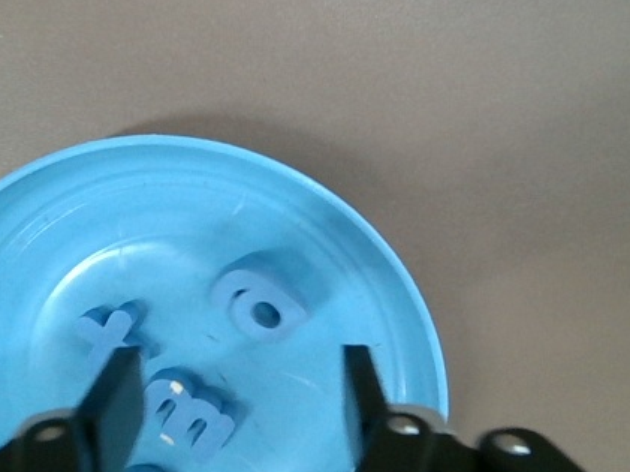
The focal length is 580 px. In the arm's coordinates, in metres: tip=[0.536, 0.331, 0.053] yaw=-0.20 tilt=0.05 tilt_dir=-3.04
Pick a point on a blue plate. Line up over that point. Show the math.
Blue plate: pixel (130, 230)
Where the gripper would land: (255, 305)
Gap right in the image ≈ -0.046 m
Gap up in the image ≈ 0.029 m
Image right, in the arm's axes = (cos(yaw), sin(yaw)) = (cos(-0.20), sin(-0.20)) = (0.980, -0.199)
Image up, in the arm's axes = (-sin(yaw), cos(yaw)) = (0.199, 0.980)
Move = gap right × image right + gap up × image up = -0.046 × (0.980, -0.199) + 0.029 × (0.199, 0.980) = (-0.039, 0.038) m
Goal = tip + move = (0.536, 0.331) + (-0.039, 0.038) = (0.497, 0.369) m
Distance to move = √((-0.039)² + 0.038²) = 0.054 m
Already lined up (within 0.02 m)? 0.054 ≥ 0.02, so no
